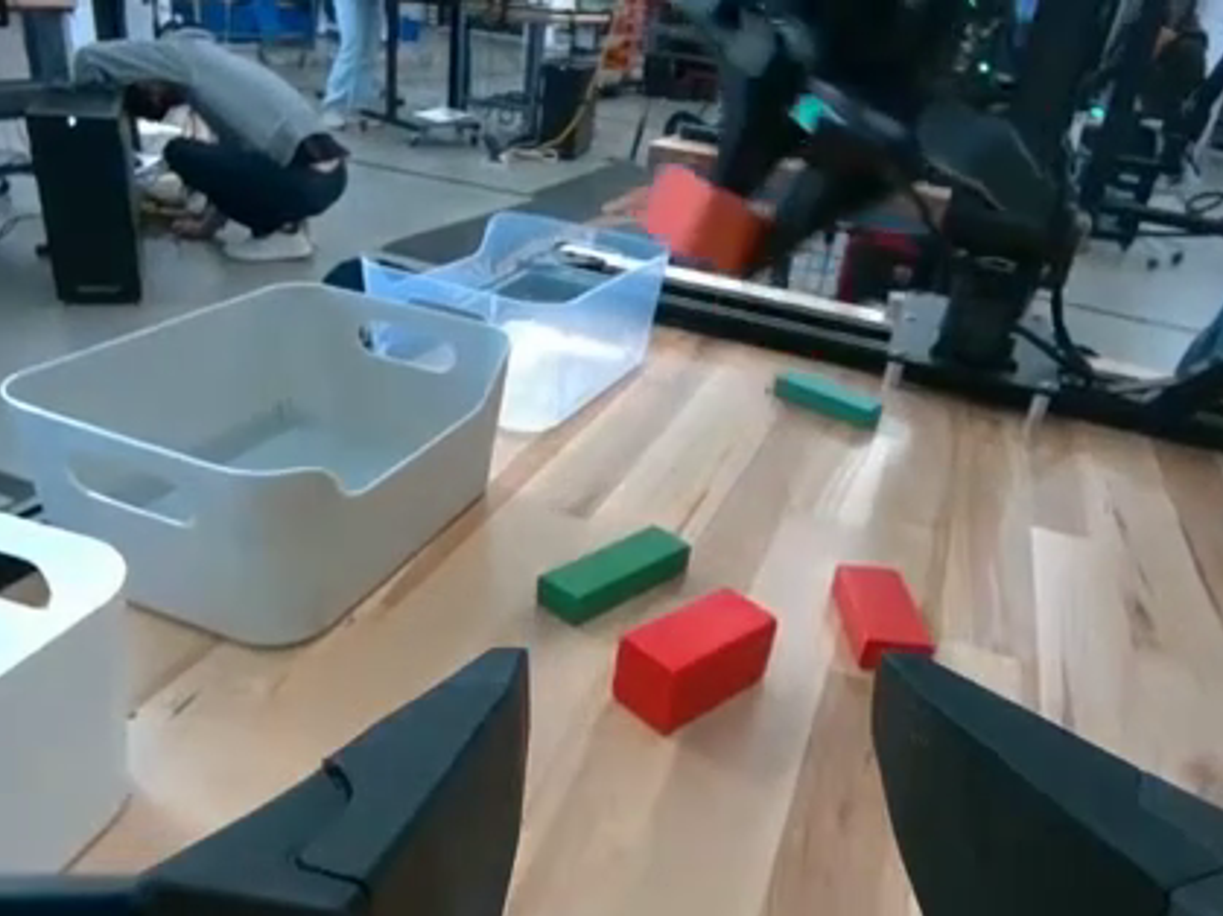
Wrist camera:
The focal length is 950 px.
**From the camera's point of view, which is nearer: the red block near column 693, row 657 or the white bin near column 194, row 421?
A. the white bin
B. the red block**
B

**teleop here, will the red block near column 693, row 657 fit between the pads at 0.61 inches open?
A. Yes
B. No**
B

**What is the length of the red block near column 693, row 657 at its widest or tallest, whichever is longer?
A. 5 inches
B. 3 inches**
B

